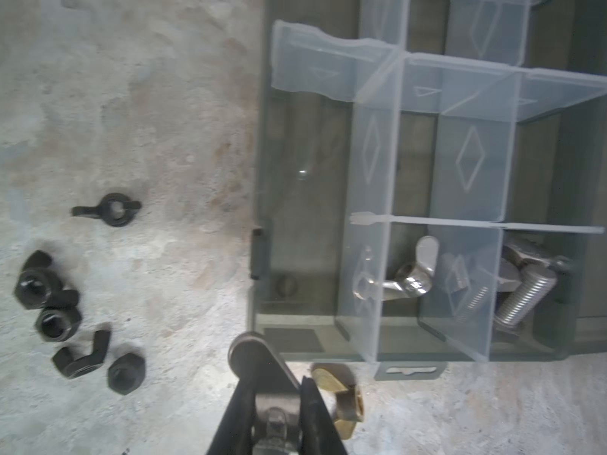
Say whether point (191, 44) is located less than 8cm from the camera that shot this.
No.
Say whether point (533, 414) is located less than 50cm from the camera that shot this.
Yes.
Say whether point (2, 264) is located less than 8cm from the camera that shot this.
No.
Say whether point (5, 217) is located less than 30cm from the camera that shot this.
Yes.
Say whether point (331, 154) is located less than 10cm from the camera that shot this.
No.
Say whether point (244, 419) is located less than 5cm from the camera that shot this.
No.
